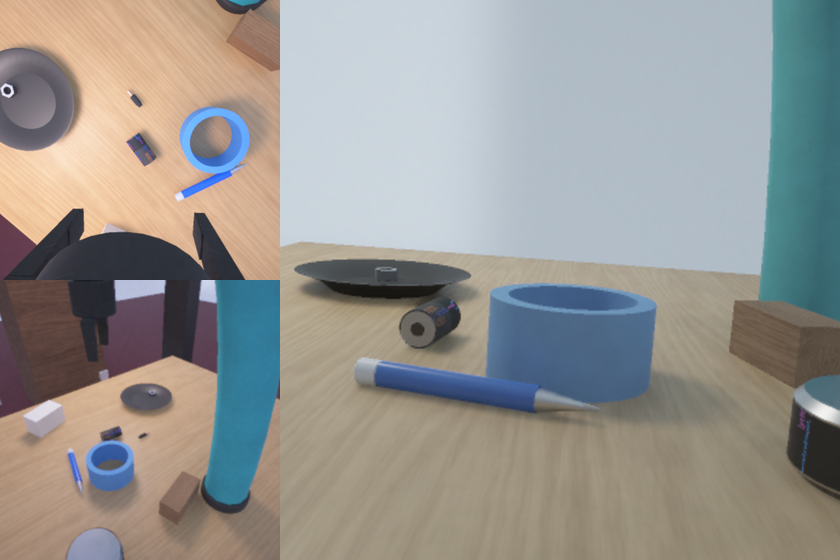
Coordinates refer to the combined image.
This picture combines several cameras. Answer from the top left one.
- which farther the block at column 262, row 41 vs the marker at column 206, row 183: the marker
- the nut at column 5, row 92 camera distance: 15 inches
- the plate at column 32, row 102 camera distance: 15 inches
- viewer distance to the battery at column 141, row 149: 14 inches
